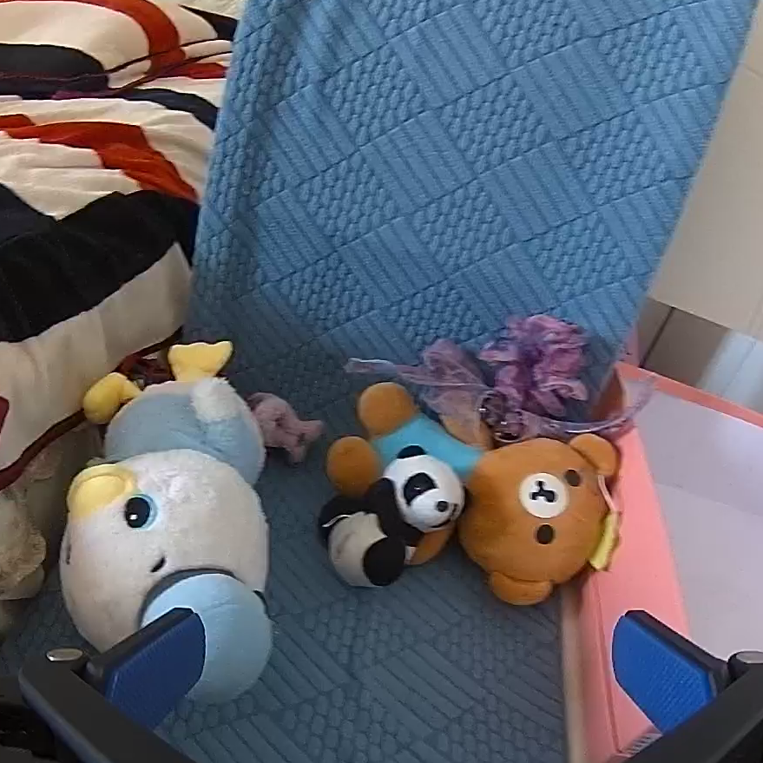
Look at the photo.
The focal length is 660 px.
Question: Does the brown teddy bear at 538,509 measure less than 18 centimeters from side to side?
Answer: Yes

Question: I need to know which is nearer the camera, the brown teddy bear at 538,509 or the pink box.
Answer: brown teddy bear

Question: Depth to the panda plush, please. In centimetres, please. Roughly is fine. Digits only.
Answer: 46

